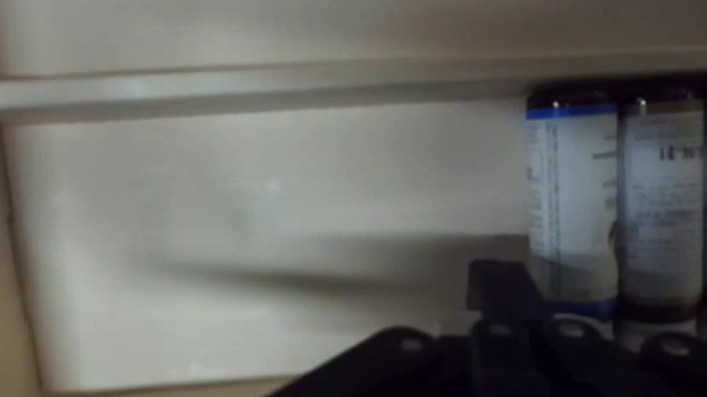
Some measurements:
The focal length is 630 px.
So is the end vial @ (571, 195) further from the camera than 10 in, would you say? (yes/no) No.
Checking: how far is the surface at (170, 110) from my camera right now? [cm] 17.3 cm.
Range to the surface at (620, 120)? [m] 0.165 m.
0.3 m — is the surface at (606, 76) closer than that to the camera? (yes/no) Yes.
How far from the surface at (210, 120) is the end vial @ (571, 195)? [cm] 10.1 cm.
